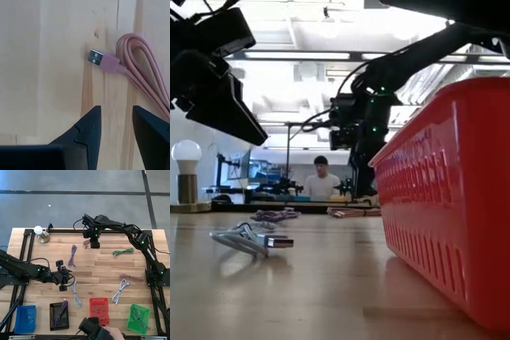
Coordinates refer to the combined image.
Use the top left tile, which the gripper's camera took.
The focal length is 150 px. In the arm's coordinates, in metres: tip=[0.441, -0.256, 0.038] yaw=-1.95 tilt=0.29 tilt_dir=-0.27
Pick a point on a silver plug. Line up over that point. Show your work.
Silver plug: pixel (97, 57)
Going straight down, the gripper lands at: (116, 102)
Gap right in the picture ≈ -0.018 m
Gap up in the picture ≈ 0.041 m
Picture right, in the arm's axes = (cos(yaw), sin(yaw)) = (cos(-1.95), sin(-1.95)) = (-0.370, -0.929)
Picture up, in the arm's axes = (-sin(yaw), cos(yaw)) = (0.929, -0.370)
Move = gap right × picture right + gap up × picture up = -0.018 × (-0.370, -0.929) + 0.041 × (0.929, -0.370) = (0.045, 0.002) m
Target = tip + move = (0.441, -0.256) + (0.045, 0.002) = (0.486, -0.254) m
Length of the move = √(0.045² + 0.002²) = 0.045 m
Lined up to begin with (within 0.02 m)? 0.045 ≥ 0.02, so no
